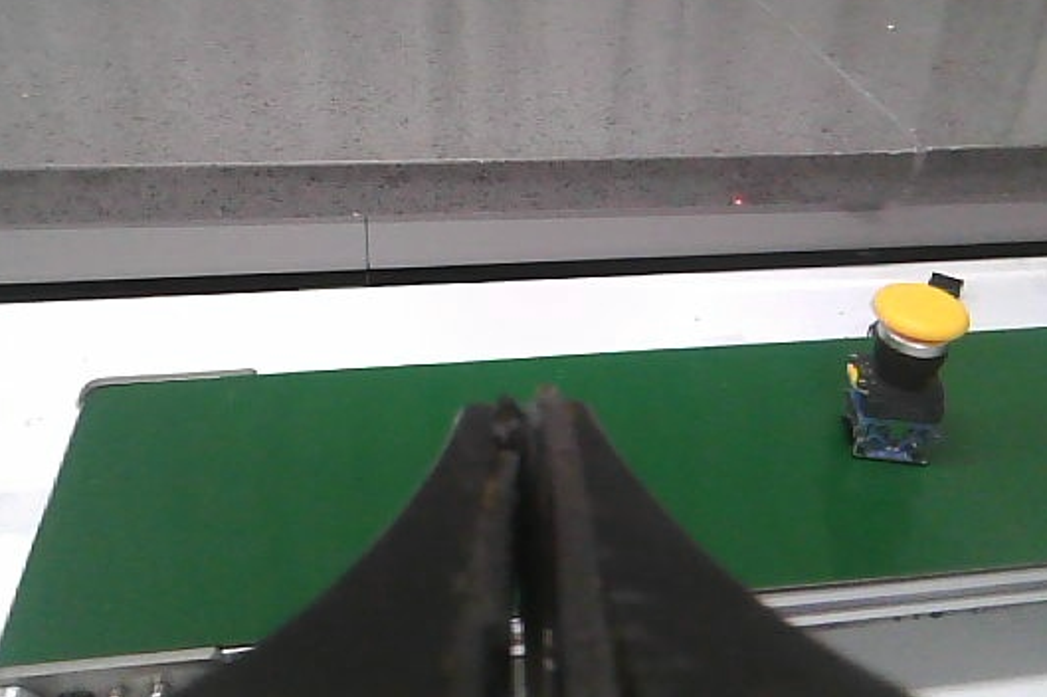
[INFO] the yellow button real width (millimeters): 37
